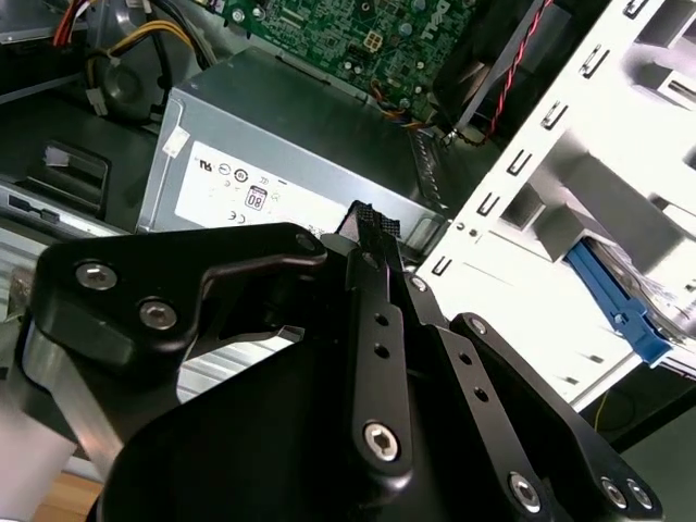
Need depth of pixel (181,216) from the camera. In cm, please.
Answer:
Estimated at 21.9 centimetres.
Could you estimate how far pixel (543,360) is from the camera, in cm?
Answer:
Approximately 47.6 centimetres.
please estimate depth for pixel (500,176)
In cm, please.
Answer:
18.3 centimetres.
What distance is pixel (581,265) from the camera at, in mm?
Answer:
Around 331 millimetres.
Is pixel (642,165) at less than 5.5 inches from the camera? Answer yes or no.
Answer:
no
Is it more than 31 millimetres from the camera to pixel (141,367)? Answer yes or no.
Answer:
yes
